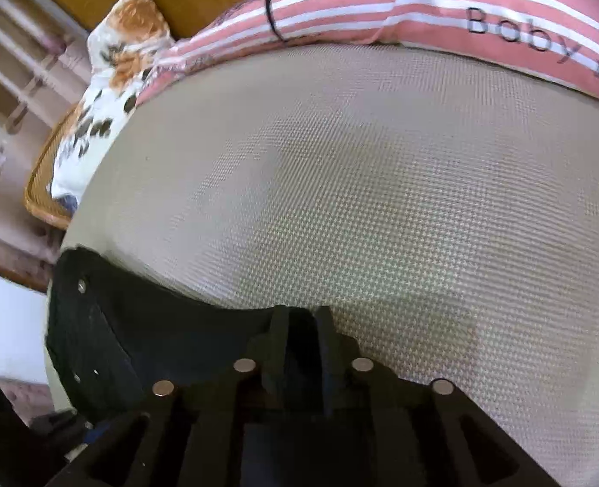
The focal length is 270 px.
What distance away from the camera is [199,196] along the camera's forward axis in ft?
0.691

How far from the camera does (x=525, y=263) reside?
9.7cm

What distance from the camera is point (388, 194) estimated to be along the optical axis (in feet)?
0.465

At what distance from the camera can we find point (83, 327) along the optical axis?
164 mm

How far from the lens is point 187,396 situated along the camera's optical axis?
0.069 metres

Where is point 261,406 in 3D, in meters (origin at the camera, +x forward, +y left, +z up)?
(0.070, 0.012, -0.050)

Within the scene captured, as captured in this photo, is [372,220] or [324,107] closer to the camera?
[372,220]

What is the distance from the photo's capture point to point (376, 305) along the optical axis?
0.125 m

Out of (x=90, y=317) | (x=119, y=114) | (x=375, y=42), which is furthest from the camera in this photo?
(x=119, y=114)

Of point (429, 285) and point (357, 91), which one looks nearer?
point (429, 285)

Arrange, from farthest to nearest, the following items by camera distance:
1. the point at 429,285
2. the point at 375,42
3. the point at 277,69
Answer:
the point at 277,69 → the point at 375,42 → the point at 429,285

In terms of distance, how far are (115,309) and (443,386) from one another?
0.206 m

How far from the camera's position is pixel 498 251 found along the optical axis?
0.348 feet

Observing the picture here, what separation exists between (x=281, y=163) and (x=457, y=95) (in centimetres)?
14.0

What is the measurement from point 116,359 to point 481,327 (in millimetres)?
227

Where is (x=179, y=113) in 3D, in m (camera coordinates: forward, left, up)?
(0.300, 0.161, 0.174)

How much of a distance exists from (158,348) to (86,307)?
9.7 centimetres

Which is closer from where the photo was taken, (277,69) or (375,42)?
(375,42)

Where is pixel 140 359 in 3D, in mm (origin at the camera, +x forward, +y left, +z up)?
(139, 104, -75)

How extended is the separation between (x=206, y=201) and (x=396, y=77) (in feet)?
0.599

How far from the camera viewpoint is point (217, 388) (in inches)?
2.76

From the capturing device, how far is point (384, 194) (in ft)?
0.468

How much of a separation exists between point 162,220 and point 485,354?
0.264 meters
